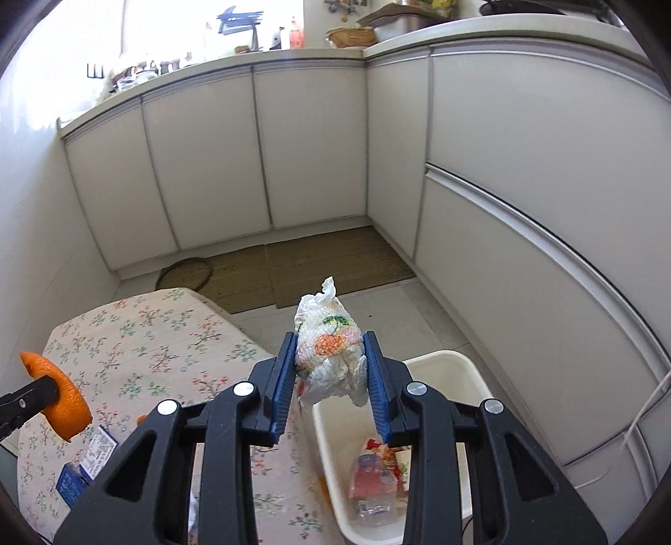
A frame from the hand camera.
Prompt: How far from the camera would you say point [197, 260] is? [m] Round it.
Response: 1.02 m.

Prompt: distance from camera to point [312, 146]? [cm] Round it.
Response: 86 cm.

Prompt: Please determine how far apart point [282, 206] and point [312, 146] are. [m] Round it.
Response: 0.26 m.

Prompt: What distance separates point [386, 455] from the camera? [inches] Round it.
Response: 16 in.

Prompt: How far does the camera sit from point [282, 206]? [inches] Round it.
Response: 39 in.

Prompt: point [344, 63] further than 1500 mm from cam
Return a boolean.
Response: False

